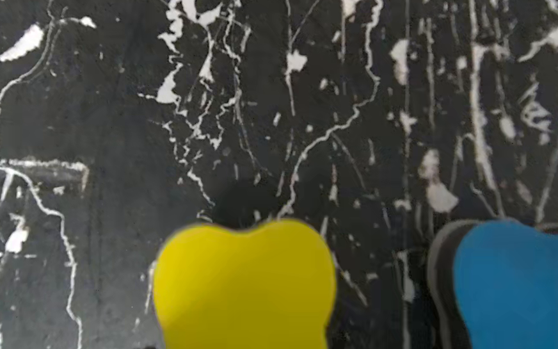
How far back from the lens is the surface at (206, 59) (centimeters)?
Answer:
11.7 centimeters.
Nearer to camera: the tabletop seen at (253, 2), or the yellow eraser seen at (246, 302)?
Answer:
The yellow eraser.
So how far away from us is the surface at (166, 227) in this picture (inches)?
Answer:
4.5 inches.
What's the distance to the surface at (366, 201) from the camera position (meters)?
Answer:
0.113 meters.
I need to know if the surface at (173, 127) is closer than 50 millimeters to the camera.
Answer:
No.
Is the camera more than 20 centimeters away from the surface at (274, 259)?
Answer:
No.
